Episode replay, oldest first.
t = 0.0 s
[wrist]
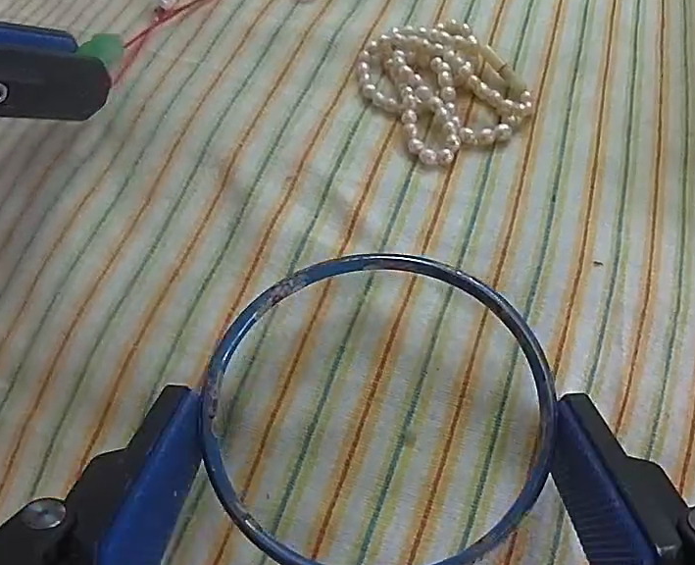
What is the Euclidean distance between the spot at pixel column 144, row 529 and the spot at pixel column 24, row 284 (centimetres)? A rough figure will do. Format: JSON {"value_cm": 9}
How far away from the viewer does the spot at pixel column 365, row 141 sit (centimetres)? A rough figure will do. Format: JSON {"value_cm": 16}
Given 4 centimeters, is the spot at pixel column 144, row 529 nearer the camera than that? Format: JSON {"value": false}
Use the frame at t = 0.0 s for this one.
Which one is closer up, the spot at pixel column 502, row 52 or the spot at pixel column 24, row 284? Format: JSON {"value": "spot at pixel column 24, row 284"}
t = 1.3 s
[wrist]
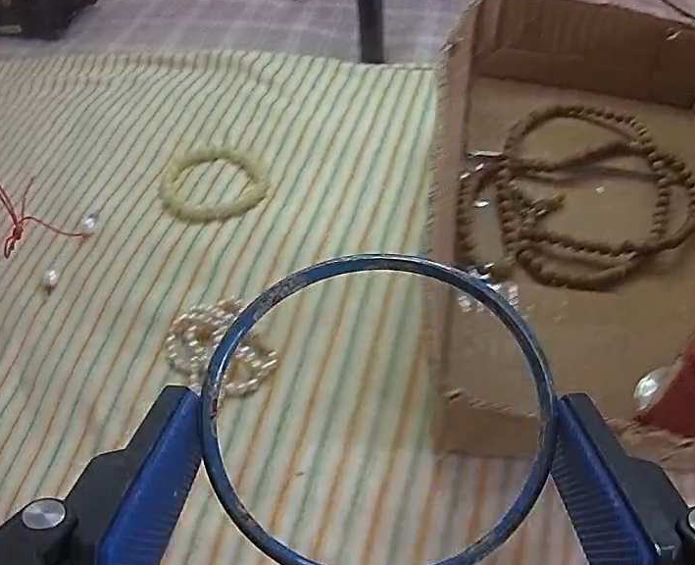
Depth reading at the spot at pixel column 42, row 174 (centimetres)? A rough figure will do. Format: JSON {"value_cm": 34}
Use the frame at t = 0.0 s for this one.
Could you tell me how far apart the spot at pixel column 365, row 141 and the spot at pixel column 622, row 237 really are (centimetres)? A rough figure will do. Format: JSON {"value_cm": 7}
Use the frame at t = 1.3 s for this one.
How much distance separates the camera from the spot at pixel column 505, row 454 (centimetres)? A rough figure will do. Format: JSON {"value_cm": 22}
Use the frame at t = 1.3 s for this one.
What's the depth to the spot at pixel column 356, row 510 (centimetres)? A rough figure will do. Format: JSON {"value_cm": 22}
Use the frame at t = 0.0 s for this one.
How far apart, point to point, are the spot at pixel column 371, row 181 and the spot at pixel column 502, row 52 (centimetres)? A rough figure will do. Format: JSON {"value_cm": 6}
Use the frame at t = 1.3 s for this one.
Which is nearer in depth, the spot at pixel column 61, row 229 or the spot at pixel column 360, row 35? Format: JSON {"value": "spot at pixel column 61, row 229"}
